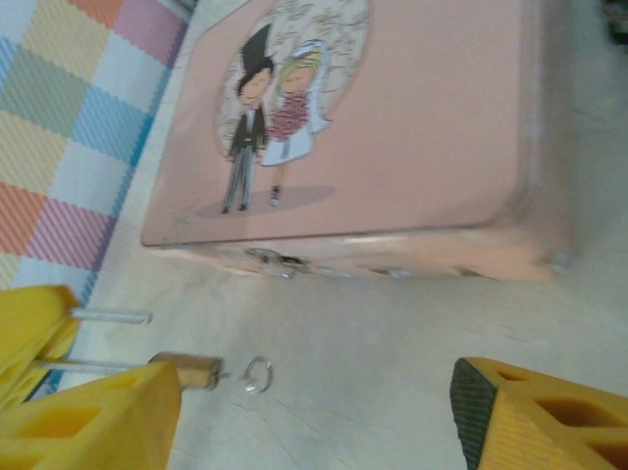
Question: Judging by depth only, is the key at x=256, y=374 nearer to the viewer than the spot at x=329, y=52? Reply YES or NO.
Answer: NO

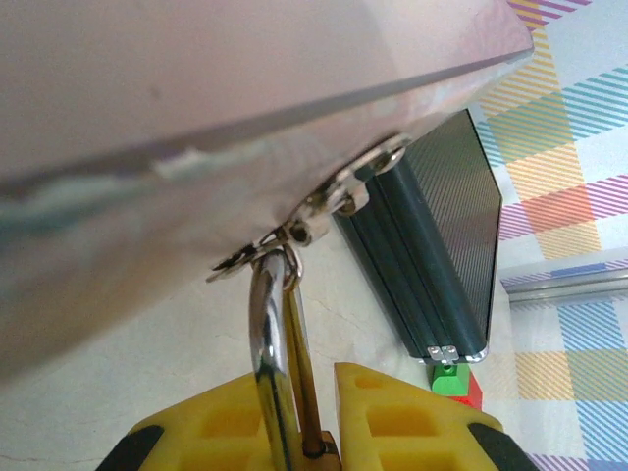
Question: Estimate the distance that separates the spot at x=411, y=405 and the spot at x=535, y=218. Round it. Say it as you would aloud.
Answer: sixty-seven centimetres

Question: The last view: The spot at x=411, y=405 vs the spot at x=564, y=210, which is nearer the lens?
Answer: the spot at x=411, y=405

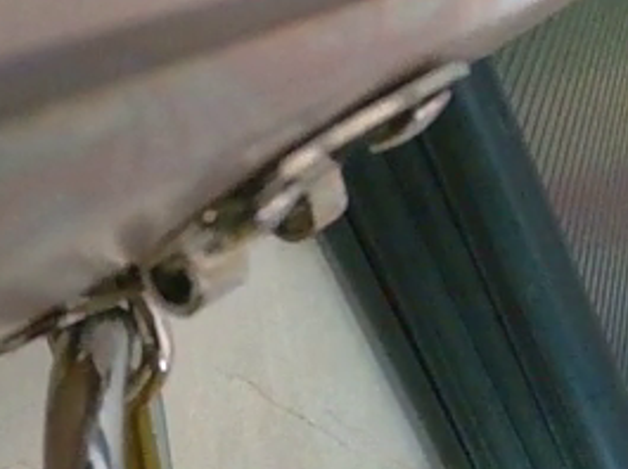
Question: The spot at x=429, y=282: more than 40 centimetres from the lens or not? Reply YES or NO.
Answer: NO

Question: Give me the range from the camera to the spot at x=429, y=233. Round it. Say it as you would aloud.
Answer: twenty-seven centimetres

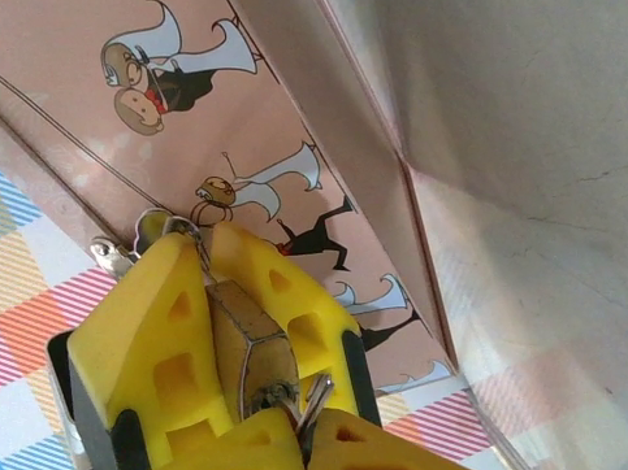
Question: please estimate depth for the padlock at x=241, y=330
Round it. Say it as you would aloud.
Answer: ten centimetres

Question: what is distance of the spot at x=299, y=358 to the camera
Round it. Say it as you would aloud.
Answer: twelve centimetres

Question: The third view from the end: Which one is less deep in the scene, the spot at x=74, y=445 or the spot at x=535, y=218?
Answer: the spot at x=74, y=445

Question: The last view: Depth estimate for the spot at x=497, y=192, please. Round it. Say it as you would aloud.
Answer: twenty-one centimetres

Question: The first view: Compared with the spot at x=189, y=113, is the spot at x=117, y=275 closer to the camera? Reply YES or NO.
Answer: NO

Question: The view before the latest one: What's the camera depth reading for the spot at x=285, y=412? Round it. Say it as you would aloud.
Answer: twenty-six centimetres

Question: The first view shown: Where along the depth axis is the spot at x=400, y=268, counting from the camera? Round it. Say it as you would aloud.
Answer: nineteen centimetres

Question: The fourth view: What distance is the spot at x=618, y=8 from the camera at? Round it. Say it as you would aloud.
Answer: ten centimetres

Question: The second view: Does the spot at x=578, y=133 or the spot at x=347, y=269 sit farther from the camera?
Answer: the spot at x=578, y=133

